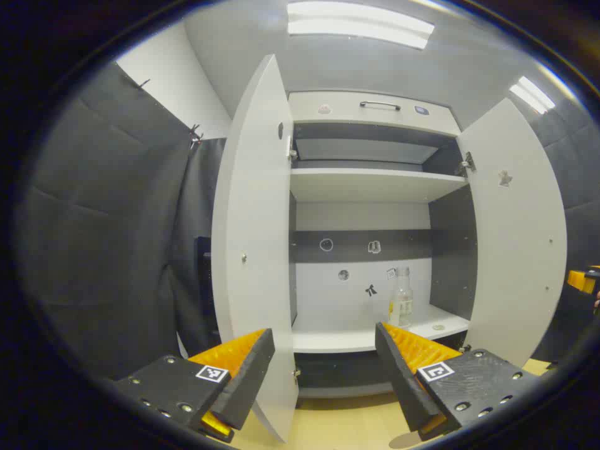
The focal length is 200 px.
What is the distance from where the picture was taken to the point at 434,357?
70 mm

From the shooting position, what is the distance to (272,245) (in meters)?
0.28

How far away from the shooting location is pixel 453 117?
422mm

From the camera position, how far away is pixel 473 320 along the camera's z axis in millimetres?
315

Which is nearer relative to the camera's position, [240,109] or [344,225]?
[240,109]

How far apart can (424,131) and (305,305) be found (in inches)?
29.44

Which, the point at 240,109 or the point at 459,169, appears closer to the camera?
the point at 240,109

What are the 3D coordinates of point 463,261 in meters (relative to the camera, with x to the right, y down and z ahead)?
(0.468, 0.119, 0.425)

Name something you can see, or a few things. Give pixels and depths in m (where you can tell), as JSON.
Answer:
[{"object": "handle", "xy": [379, 105], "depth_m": 0.451}, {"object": "clear bottle", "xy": [401, 305]}]

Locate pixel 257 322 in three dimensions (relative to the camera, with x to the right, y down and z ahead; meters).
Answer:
(-0.050, 0.123, 0.197)

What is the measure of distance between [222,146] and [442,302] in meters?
1.53

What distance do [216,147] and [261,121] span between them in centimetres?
118.1

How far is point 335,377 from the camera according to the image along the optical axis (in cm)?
42.1

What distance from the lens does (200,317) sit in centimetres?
87.6

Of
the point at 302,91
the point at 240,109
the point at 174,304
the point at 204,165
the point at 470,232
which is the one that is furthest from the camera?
the point at 204,165

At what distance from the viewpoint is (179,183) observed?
40.74 inches

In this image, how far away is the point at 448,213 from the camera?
0.52 metres

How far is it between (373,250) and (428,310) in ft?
1.06
